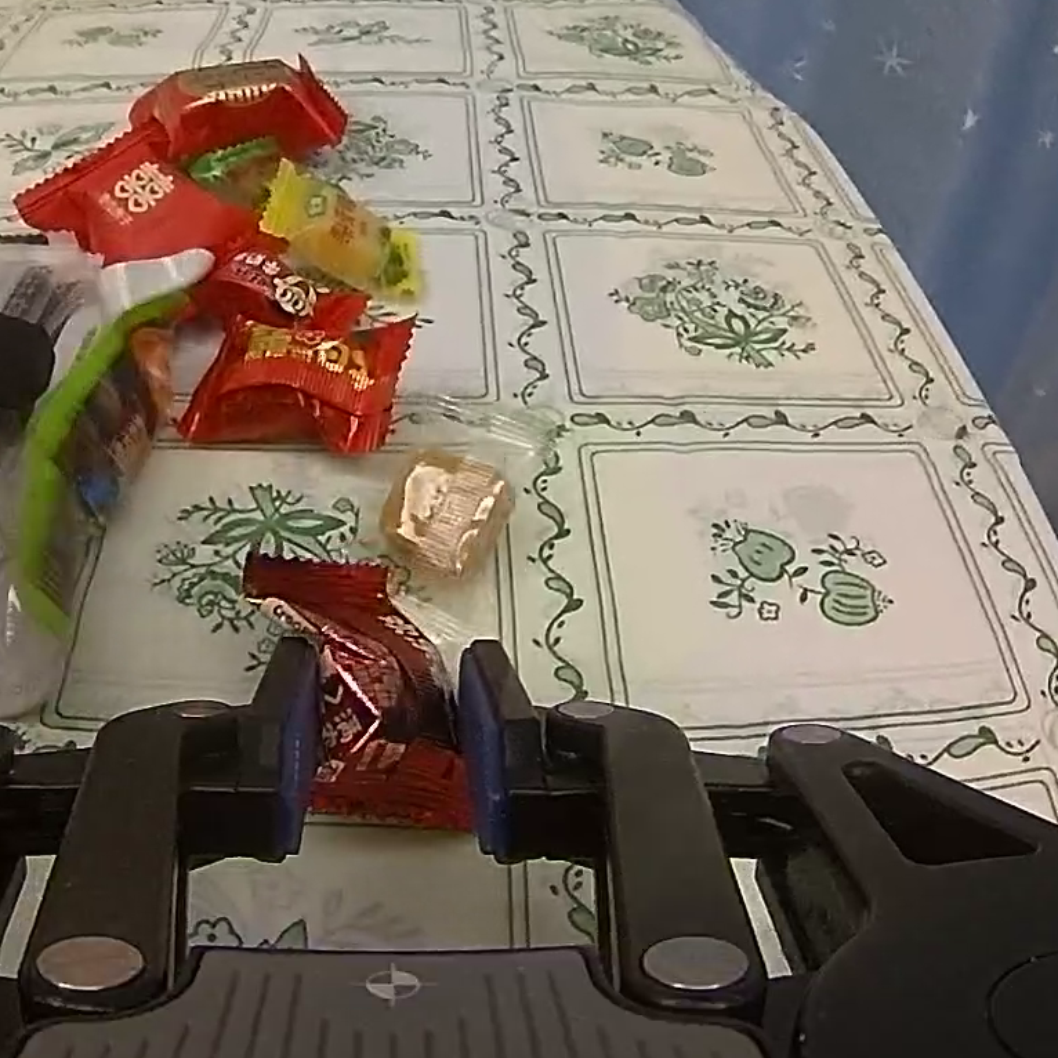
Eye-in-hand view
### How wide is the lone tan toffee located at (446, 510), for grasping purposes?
Approx. 2.3 cm.

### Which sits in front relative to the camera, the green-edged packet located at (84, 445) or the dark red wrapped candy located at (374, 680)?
The dark red wrapped candy.

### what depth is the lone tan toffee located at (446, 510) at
Approx. 20.2 cm.

